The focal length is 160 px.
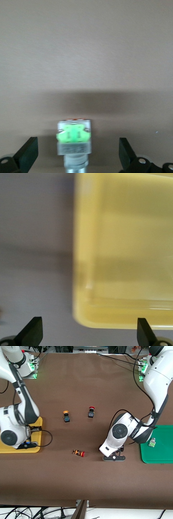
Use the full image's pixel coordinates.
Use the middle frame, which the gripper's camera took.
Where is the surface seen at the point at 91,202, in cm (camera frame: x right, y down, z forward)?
(0.5, -6.4, 18.4)

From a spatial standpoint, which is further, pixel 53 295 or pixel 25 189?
pixel 53 295

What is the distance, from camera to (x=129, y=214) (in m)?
0.20

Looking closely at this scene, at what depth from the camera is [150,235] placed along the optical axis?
213 millimetres

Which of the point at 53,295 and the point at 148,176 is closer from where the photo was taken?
the point at 148,176

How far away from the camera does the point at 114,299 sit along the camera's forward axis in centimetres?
27.8

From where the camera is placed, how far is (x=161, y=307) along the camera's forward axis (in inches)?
11.30

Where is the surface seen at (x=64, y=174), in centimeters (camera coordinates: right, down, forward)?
(-2.4, -9.3, 18.1)

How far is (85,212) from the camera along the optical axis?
17.9cm

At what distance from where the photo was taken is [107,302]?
28.2 centimetres

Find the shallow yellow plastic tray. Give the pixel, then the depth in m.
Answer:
(134,225), 0.207 m

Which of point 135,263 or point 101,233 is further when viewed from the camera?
point 135,263

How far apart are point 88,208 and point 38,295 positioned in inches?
6.88

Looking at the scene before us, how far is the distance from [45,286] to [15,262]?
2.33 inches

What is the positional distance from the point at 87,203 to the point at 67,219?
4.2cm

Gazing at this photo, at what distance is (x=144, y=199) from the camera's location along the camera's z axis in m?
0.19

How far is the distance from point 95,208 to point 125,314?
0.19 metres

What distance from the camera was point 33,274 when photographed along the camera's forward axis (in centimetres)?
25.7
